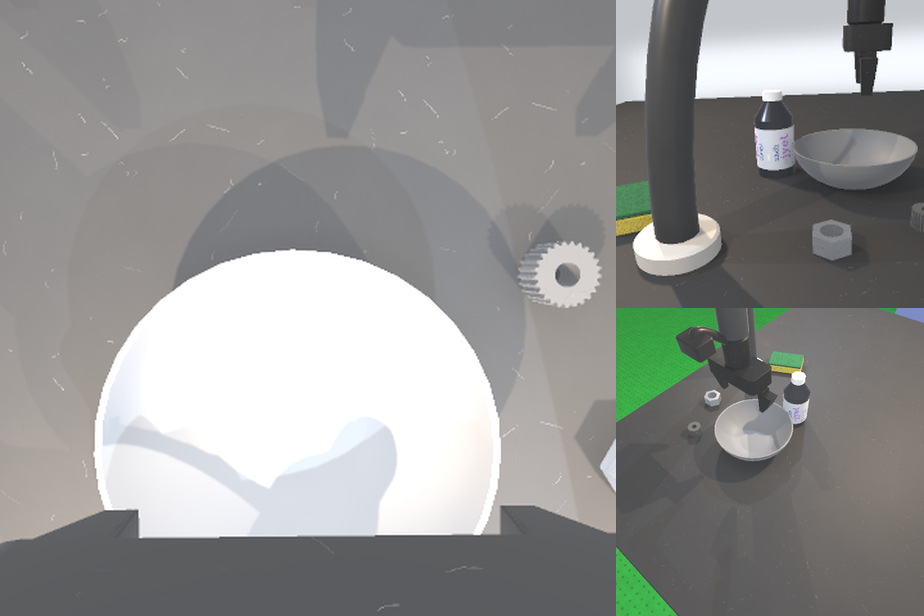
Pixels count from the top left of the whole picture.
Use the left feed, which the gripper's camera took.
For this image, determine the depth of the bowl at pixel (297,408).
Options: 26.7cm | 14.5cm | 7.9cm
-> 26.7cm
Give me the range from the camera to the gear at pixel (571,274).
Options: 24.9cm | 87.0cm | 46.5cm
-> 24.9cm
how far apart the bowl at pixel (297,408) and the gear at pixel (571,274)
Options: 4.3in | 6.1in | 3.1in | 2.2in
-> 6.1in
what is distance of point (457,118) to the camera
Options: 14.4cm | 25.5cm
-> 25.5cm
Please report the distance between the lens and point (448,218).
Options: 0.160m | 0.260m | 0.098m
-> 0.260m
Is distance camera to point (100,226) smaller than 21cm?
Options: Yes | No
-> No
